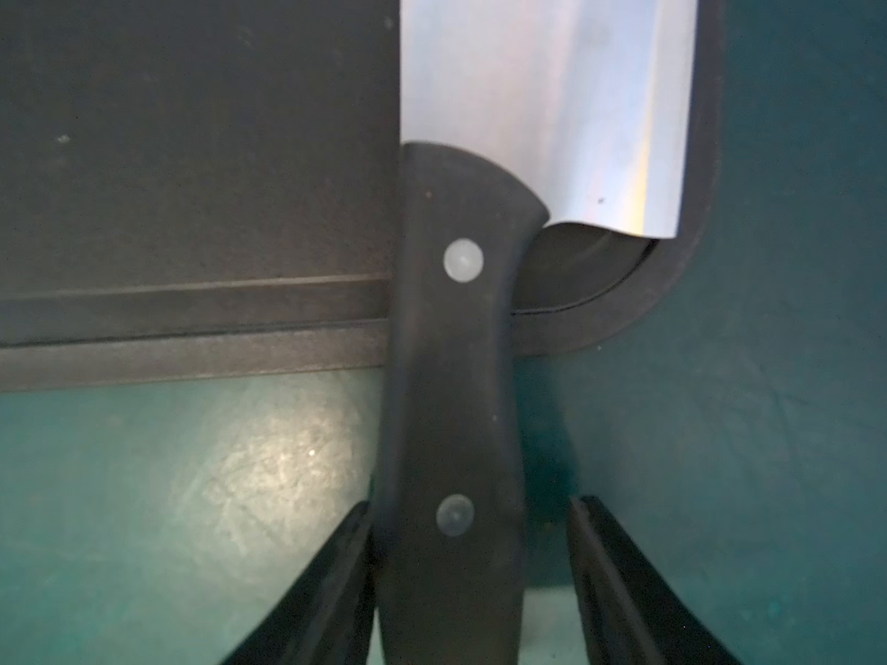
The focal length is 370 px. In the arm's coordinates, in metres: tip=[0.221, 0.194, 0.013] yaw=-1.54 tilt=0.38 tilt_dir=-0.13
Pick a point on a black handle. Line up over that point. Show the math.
Black handle: pixel (454, 375)
Going straight down, the gripper lands at: (484, 541)
Gap right in the image ≈ -0.009 m
Gap up in the image ≈ 0.043 m
Image right, in the arm's axes = (cos(yaw), sin(yaw)) = (cos(-1.54), sin(-1.54)) = (0.031, -1.000)
Image up, in the arm's axes = (-sin(yaw), cos(yaw)) = (1.000, 0.031)
Move = gap right * image right + gap up * image up = -0.009 * (0.031, -1.000) + 0.043 * (1.000, 0.031) = (0.043, 0.010) m
Goal = tip + move = (0.221, 0.194) + (0.043, 0.010) = (0.264, 0.204) m
Distance to move = sqrt(0.043^2 + 0.010^2) = 0.044 m
Lined up to begin with (within 0.02 m)? 0.044 >= 0.02, so no
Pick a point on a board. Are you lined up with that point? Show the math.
Board: pixel (167, 172)
Going straight down, the gripper lands at: (484, 541)
Gap right in the image ≈ -0.073 m
Gap up in the image ≈ 0.083 m
Image right, in the arm's axes = (cos(yaw), sin(yaw)) = (cos(-1.54), sin(-1.54)) = (0.031, -1.000)
Image up, in the arm's axes = (-sin(yaw), cos(yaw)) = (1.000, 0.031)
Move = gap right * image right + gap up * image up = -0.073 * (0.031, -1.000) + 0.083 * (1.000, 0.031) = (0.081, 0.076) m
Goal = tip + move = (0.221, 0.194) + (0.081, 0.076) = (0.302, 0.270) m
Distance to move = sqrt(0.081^2 + 0.076^2) = 0.111 m
Lined up (within 0.02 m)? 0.111 >= 0.02, so no
